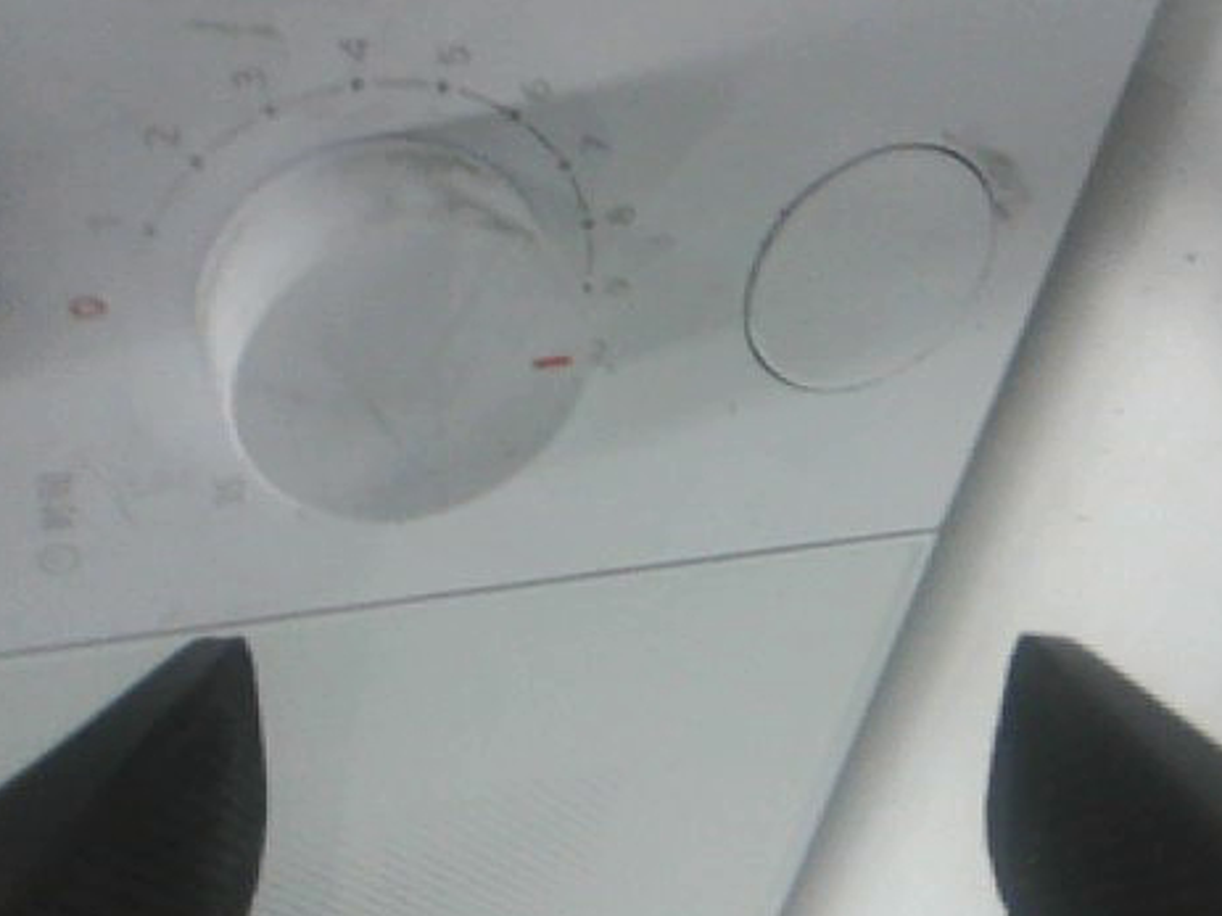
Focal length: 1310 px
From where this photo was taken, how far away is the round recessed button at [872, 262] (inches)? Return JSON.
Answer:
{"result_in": 6.4}
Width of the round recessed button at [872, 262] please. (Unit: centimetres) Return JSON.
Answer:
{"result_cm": 3.5}
